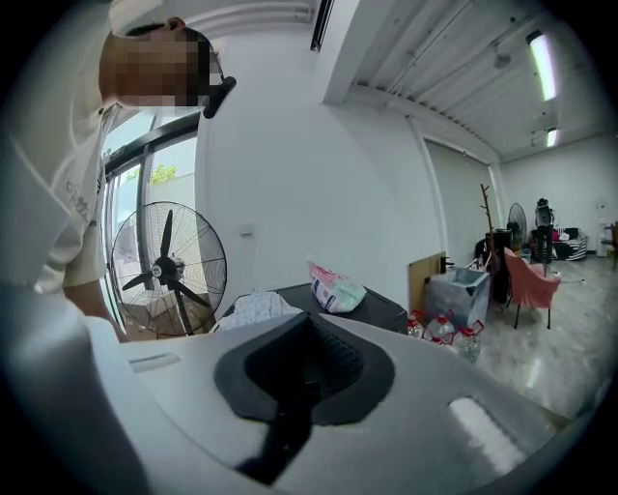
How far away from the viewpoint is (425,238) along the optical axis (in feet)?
4.121

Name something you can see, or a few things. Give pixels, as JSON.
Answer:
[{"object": "fan", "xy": [170, 267]}]

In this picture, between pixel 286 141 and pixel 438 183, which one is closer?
pixel 286 141

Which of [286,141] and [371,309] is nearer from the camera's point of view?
[371,309]

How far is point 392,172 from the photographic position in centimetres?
118.2

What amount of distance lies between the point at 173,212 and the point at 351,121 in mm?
1569

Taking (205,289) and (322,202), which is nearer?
(205,289)

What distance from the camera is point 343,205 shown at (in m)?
1.097

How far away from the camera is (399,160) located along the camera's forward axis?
1202mm

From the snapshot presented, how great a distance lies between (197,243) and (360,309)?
911 millimetres

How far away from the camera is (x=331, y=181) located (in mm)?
1080

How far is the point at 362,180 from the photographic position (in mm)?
1125

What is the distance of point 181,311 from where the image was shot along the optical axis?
680 millimetres

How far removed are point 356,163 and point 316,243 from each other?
0.753m

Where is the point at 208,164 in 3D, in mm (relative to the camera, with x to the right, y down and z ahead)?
(-776, -607, 917)

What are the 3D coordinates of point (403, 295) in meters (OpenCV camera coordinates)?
(0.884, 0.485, 1.207)

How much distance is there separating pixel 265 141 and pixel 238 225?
687 millimetres

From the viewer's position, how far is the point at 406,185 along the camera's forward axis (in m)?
1.211
